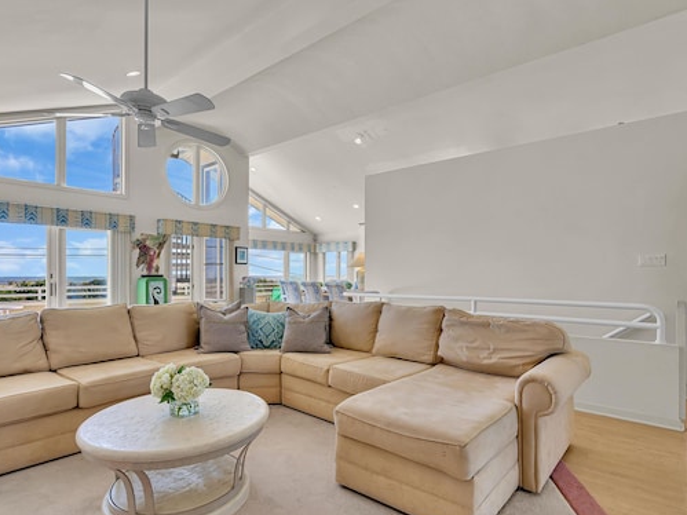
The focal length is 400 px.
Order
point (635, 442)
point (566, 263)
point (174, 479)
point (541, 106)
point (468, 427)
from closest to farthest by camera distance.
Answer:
1. point (468, 427)
2. point (174, 479)
3. point (635, 442)
4. point (566, 263)
5. point (541, 106)

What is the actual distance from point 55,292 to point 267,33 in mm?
4576

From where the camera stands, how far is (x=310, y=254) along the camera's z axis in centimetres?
1223

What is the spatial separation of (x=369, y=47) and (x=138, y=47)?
2311 millimetres

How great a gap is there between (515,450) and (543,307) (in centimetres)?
286

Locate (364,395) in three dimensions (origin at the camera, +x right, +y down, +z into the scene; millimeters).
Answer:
(114, 777, 2226)

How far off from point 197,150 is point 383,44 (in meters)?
4.16

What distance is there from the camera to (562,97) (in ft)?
16.0

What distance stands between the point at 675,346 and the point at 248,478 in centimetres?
310

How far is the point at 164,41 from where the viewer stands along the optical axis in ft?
11.9

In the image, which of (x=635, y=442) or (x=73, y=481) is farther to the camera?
(x=635, y=442)

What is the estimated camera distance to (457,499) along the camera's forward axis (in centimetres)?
171

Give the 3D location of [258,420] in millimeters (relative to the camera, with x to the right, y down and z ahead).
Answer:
(-435, 832, 2008)

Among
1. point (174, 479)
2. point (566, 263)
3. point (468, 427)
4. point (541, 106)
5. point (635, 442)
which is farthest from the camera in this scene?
point (541, 106)

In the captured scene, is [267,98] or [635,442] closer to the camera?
[635,442]

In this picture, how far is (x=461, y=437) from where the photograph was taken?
1.70 meters

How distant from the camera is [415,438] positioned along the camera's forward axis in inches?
70.9

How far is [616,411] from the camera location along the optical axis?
3195mm

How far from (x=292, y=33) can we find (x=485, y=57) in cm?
194

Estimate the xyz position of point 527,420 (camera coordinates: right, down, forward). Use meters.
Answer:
(0.95, 0.85, 2.07)

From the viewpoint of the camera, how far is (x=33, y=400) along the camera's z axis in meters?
2.32

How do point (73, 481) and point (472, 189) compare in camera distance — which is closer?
point (73, 481)

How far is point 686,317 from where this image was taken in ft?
11.2
